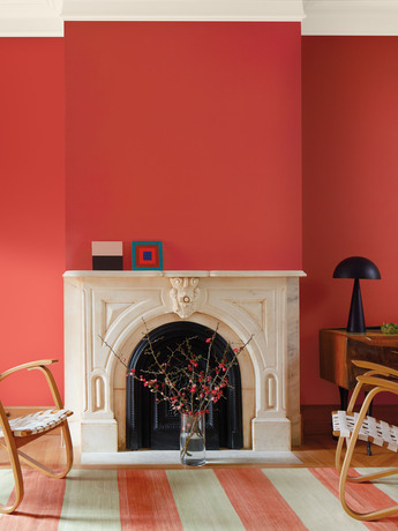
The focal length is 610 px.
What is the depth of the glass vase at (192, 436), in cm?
389.6
